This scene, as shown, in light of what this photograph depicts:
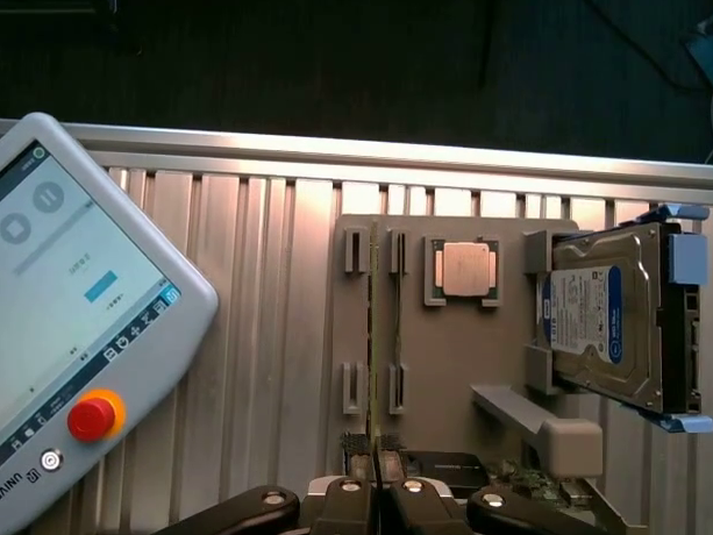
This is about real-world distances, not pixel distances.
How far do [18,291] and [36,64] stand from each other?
1.239m

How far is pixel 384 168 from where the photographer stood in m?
0.397

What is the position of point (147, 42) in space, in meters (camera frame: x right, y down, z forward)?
(-0.587, -0.631, 1.269)

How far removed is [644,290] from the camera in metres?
0.246

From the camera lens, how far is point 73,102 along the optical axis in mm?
1241

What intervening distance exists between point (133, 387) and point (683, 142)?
5.115 ft

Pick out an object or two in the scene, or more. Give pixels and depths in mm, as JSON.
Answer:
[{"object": "hard drive", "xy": [601, 318], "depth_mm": 284}, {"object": "square silver processor chip", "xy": [465, 269], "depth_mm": 370}]

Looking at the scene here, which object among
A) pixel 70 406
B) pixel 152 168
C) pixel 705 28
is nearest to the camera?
pixel 70 406

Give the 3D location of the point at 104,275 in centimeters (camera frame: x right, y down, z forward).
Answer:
(-19.2, 0.6, 34.4)

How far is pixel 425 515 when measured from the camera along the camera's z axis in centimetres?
9.3

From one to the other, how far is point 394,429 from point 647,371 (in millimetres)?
192

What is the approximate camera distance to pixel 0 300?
0.345 m

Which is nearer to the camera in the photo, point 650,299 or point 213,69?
point 650,299

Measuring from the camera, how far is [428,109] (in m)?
1.288

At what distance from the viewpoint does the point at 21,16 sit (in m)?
1.194

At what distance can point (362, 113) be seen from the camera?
1277 mm

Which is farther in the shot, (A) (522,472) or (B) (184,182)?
(B) (184,182)

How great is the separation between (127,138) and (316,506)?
1.235 feet
